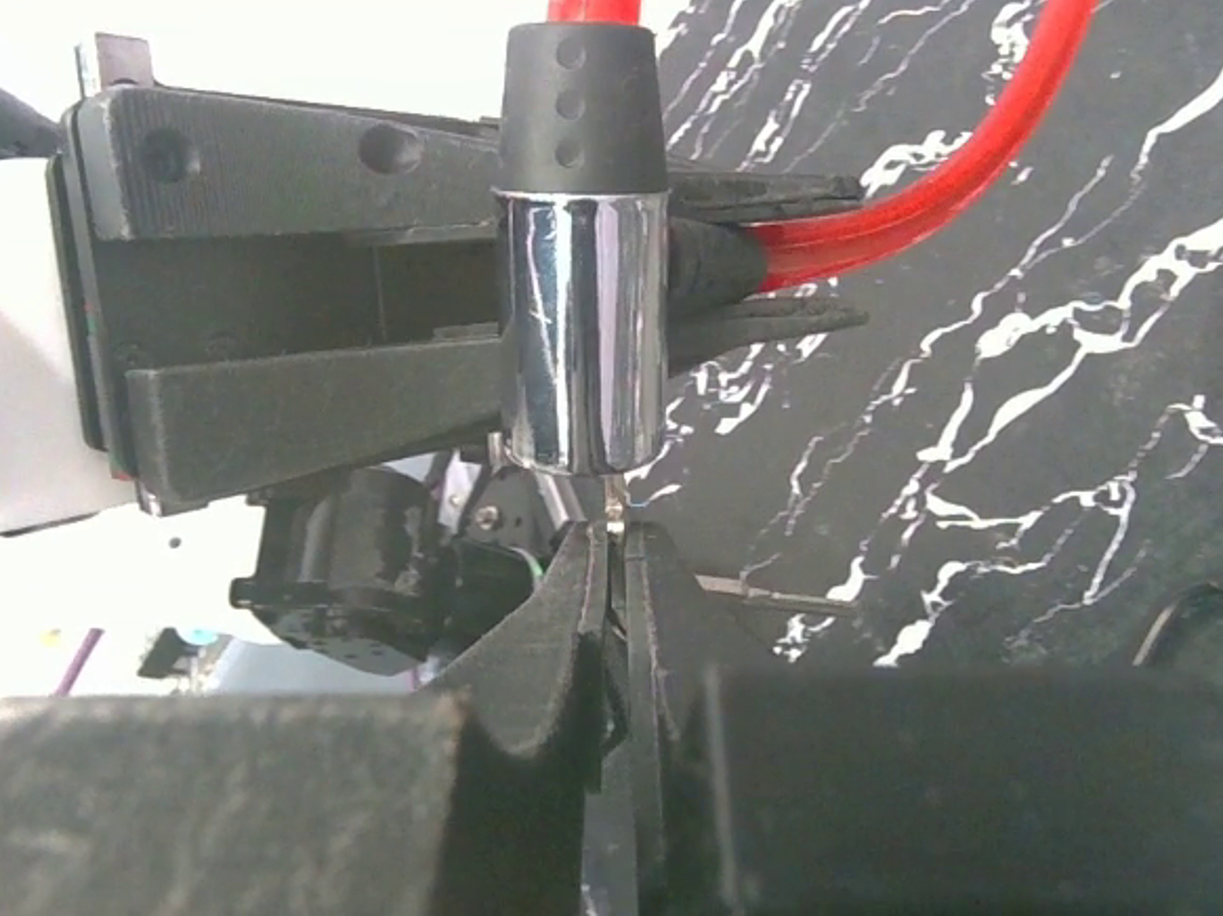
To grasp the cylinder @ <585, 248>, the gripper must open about two centimetres.
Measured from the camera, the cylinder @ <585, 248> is twelve centimetres away.
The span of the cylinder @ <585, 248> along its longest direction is four centimetres.
